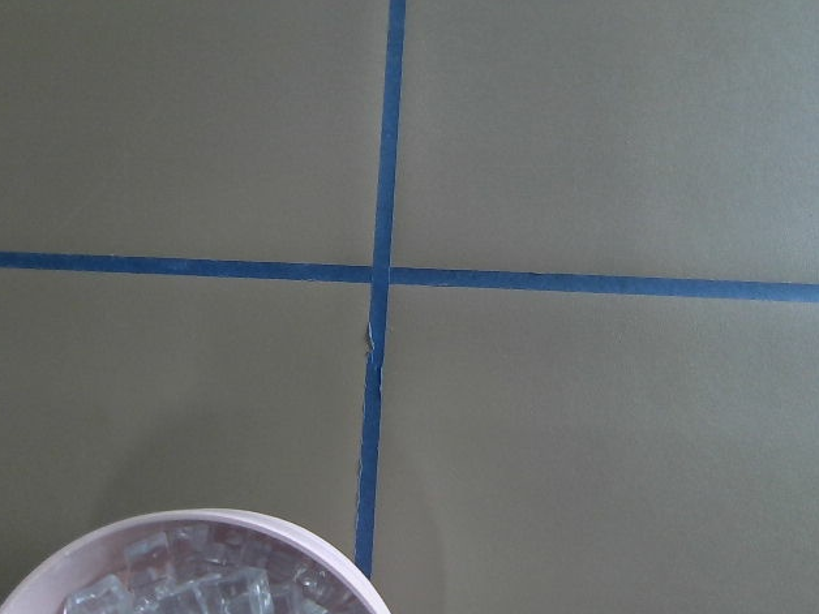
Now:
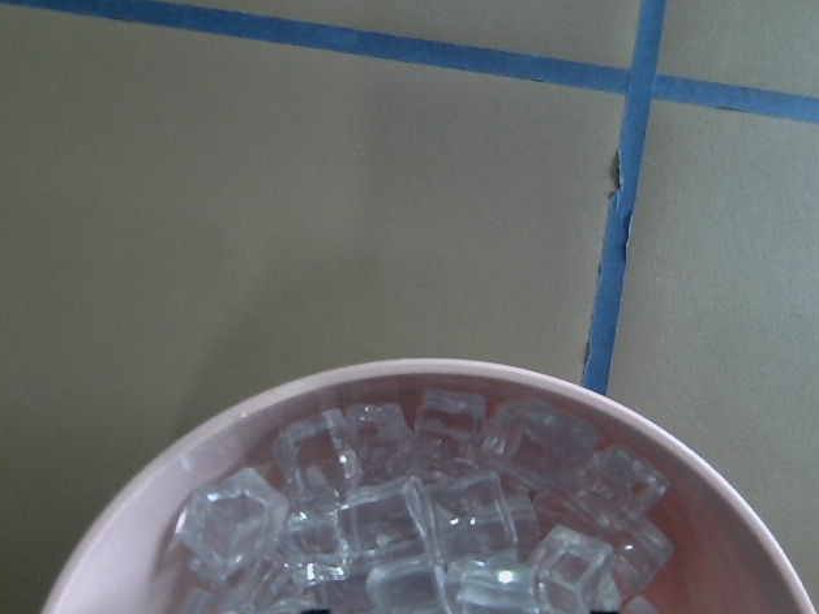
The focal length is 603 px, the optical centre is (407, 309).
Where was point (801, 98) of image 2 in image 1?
[493, 272]
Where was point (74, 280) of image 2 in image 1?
[13, 448]
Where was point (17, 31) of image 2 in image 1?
out of view
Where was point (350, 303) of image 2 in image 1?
[195, 446]
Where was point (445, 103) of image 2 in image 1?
[249, 302]
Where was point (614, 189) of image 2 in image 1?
[368, 350]
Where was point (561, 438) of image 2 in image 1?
[280, 546]
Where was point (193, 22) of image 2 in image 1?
[80, 265]
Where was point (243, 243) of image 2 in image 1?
[121, 411]
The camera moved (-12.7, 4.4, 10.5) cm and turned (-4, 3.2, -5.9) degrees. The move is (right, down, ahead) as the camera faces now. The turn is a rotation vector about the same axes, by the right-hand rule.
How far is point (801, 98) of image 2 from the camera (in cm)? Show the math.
In image 1: (493, 272)
Lens distortion: small
Corrected for the turn = (493, 272) rotated by (4, -3.2, 5.9) degrees = (465, 237)
Parallax in x = 465 − 801 = -336 px
Pixels from centre = 465 − 407 = 58 px
Depth = (focal length × move right − pixels from centre × move ahead) / parallax = (603 × (-12.7) − 58 × 10.5) / (-336) = (-7658.1 − 609) / (-336) = -8267.1 / (-336) = 24.6 cm
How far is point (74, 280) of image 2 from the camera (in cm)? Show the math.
In image 1: (13, 448)
Lens distortion: small
Corrected for the turn = (13, 448) rotated by (4, -3.2, 5.9) degrees = (-43, 365)
Parallax in x = -43 − 74 = -117 px
Pixels from centre = -43 − 407 = -450 px
Depth = (focal length × move right − pixels from centre × move ahead) / parallax = (603 × (-12.7) − (-450) × 10.5) / (-117) = (-7658.1 − (-4725)) / (-117) = -2933.1 / (-117) = 25.1 cm
